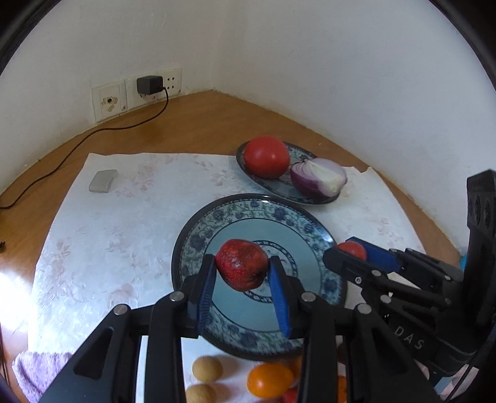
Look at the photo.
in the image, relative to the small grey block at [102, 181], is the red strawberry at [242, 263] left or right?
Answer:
Right.
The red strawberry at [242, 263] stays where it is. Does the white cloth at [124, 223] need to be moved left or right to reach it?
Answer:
Right.
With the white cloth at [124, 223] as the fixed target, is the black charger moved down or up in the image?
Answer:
Down.
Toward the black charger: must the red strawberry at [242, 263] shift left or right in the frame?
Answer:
Left.
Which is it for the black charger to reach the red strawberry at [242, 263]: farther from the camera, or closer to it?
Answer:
Closer.
